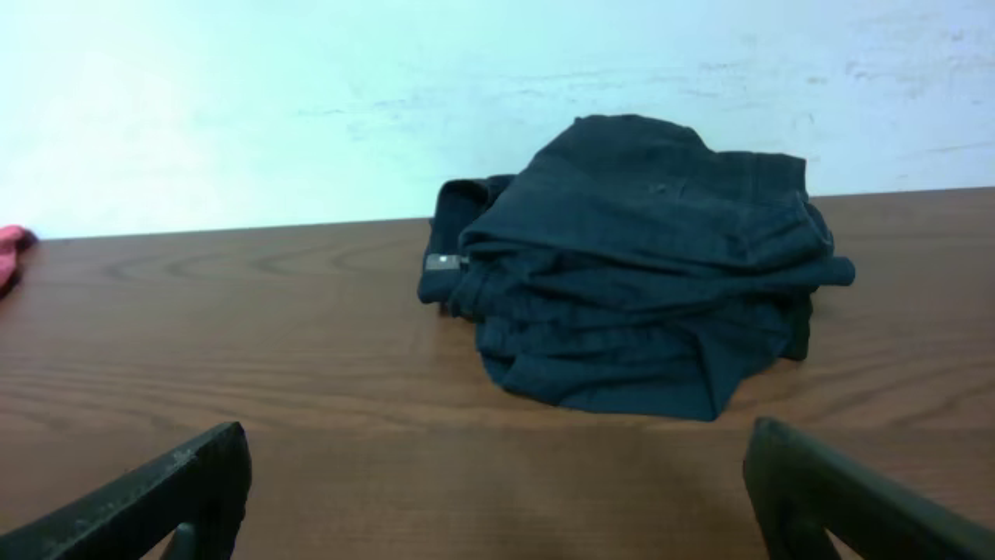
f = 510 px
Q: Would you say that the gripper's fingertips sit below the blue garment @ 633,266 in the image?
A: Yes
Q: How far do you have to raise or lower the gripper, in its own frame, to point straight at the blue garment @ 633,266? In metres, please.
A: Down by 0.07 metres
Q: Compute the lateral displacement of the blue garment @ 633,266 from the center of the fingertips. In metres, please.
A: Right by 0.10 metres
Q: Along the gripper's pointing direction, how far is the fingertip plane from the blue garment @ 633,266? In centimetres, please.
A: About 25 centimetres
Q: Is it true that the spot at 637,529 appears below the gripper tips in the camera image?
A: Yes
